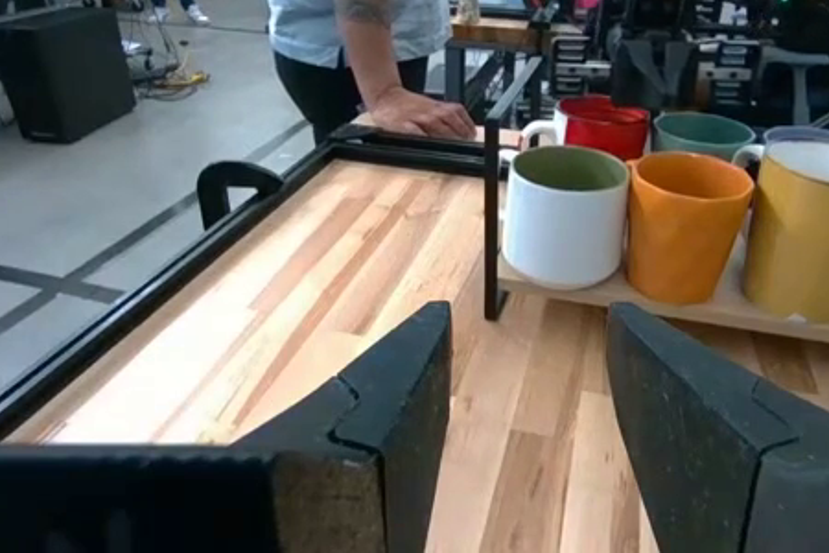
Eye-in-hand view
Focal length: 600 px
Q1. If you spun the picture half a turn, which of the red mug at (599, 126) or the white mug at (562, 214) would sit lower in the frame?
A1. the red mug

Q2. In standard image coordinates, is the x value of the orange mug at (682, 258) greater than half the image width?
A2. yes

